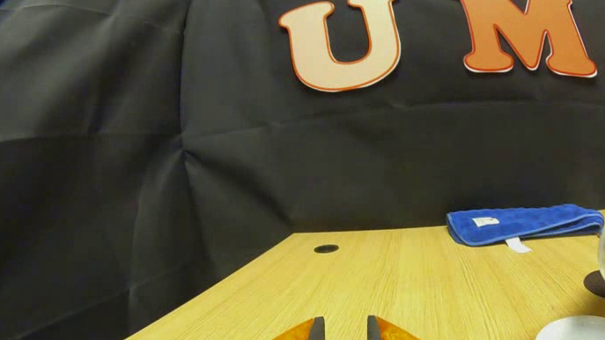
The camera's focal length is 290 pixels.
Q1. If I'm looking through this camera, how far away is the spot at [484, 214]? In cm, please.
A1. around 54.3cm

Q2. How much distance lies between the folded blue towel located at [522, 223] and the wooden table located at [411, 277], point to point? In cm, please.
A2. around 30.7cm

Q3. The spot at [457, 213] further away than the folded blue towel located at [522, 223]? Write 1 for yes and 0 for no.
A3. 1

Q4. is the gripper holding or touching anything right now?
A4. no, there's nothing visible between its fingers.

Q5. What is the distance between the camera and the wooden table located at [411, 277]? In cm, please.
A5. around 39.8cm

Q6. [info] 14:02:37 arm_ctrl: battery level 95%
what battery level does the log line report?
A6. the log line reports a battery level of 95%.

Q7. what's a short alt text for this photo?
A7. robot gripper view of a tabletop workspace

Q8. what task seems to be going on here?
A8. unclear, maybe tabletop object handling

